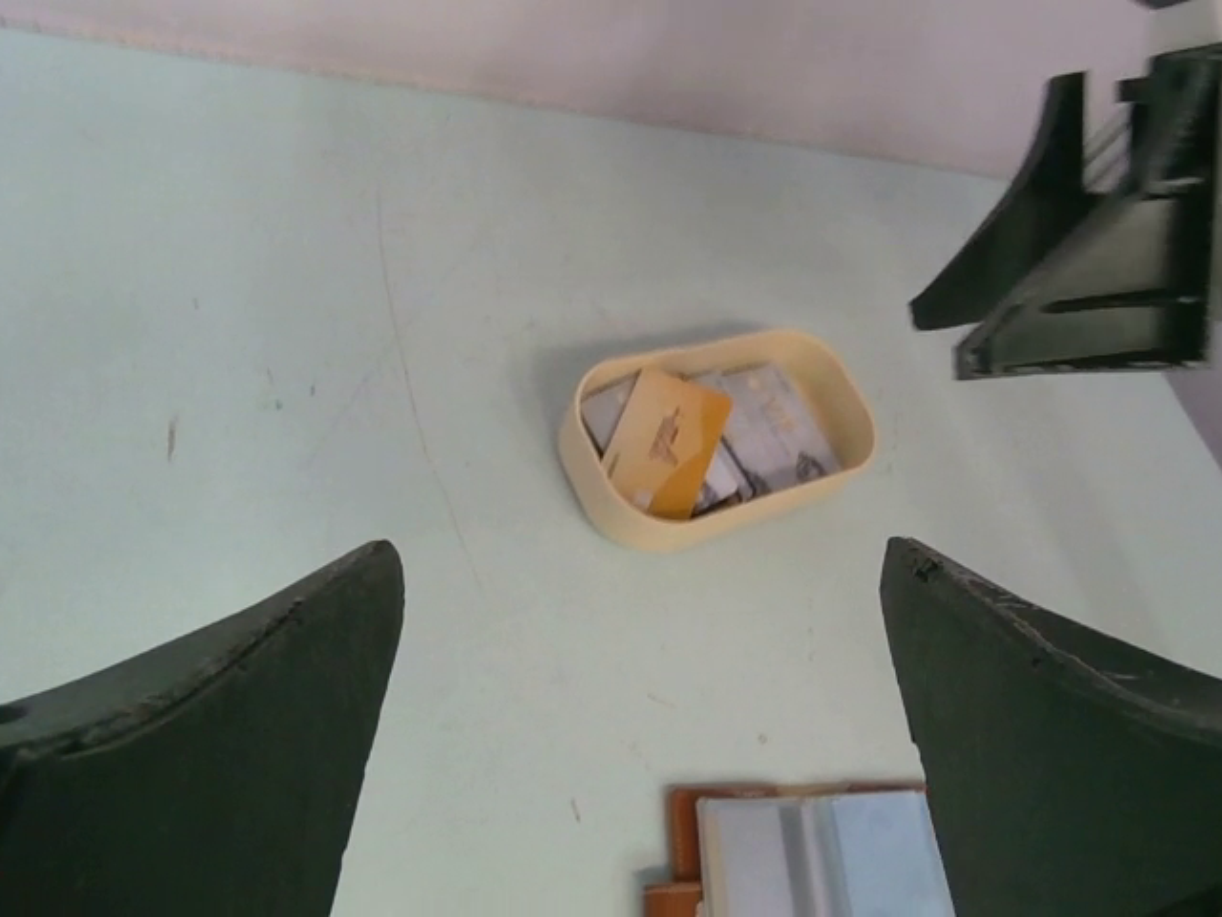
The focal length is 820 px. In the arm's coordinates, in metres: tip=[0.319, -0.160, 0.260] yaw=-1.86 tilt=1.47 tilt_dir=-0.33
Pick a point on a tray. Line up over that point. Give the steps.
Tray: pixel (611, 493)
Where the gripper would land: (425, 808)
Error right in the image ≈ 0.063 m
Error up in the image ≈ 0.142 m
Image right, in the arm's axes = (cos(yaw), sin(yaw)) = (cos(-1.86), sin(-1.86)) = (-0.285, -0.958)
Image up, in the arm's axes = (-sin(yaw), cos(yaw)) = (0.958, -0.285)
Move = error right × image right + error up × image up = 0.063 × (-0.285, -0.958) + 0.142 × (0.958, -0.285) = (0.118, -0.101) m
Goal = tip + move = (0.319, -0.160) + (0.118, -0.101) = (0.437, -0.261) m
Distance to move = √(0.118² + (-0.101)²) = 0.155 m
Lined up before the move (within 0.02 m)? 0.155 ≥ 0.02, so no
